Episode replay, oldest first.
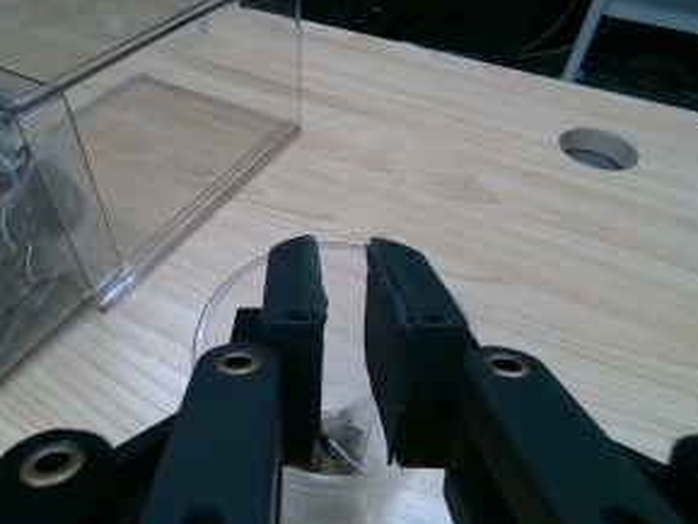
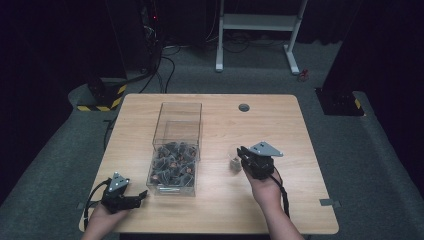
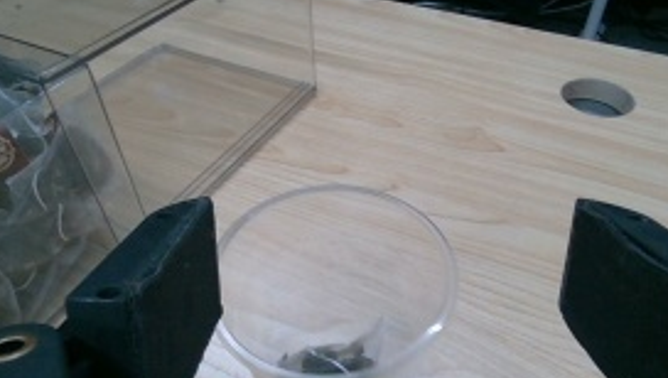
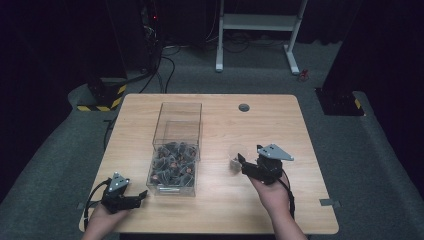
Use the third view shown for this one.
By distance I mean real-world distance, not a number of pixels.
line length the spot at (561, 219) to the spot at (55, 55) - 25 centimetres
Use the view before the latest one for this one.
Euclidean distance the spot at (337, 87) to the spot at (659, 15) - 195 centimetres
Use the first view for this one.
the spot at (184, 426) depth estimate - 6 centimetres
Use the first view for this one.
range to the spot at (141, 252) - 25 centimetres
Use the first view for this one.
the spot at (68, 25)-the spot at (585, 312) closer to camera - the spot at (585, 312)
